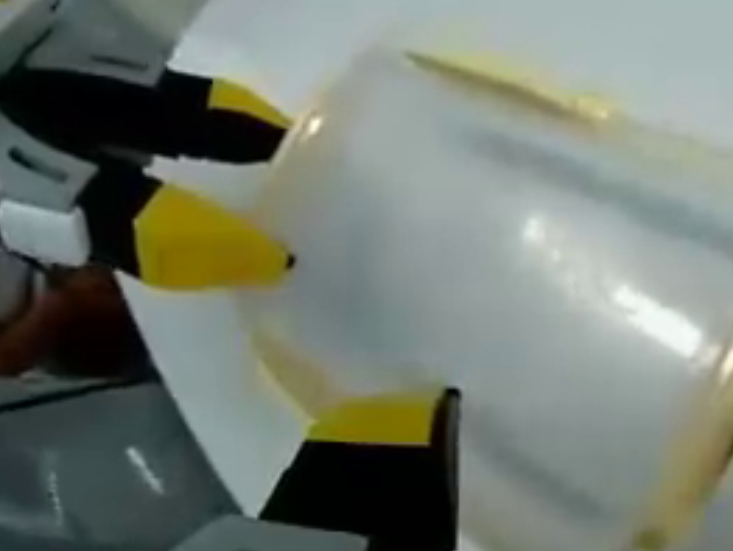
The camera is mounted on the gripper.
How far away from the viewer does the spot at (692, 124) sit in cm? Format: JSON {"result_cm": 18.4}
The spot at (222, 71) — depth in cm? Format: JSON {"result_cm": 46.5}
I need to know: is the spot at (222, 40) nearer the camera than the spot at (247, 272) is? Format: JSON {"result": false}
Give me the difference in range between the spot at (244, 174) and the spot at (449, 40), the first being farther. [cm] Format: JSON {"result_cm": 9.3}
